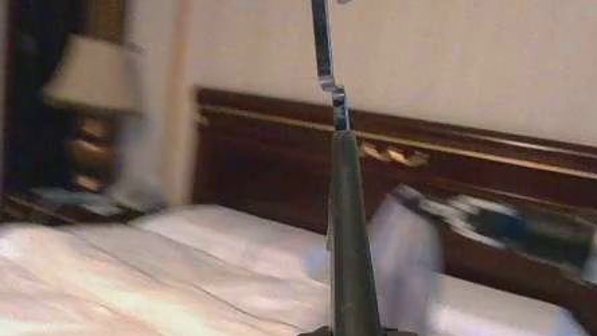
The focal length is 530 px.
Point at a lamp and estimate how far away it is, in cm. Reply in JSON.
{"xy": [94, 81], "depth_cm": 242.4}
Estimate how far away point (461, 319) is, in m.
1.483
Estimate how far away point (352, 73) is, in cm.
212.9
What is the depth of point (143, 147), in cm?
276.2
